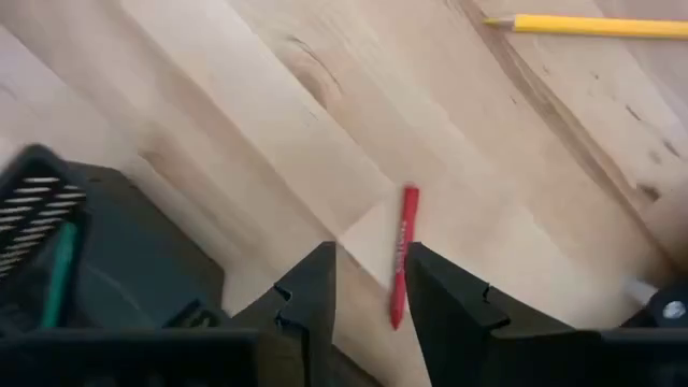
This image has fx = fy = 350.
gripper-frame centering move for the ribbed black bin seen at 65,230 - left by 165 mm, down by 31 mm
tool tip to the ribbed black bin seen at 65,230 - 185 mm
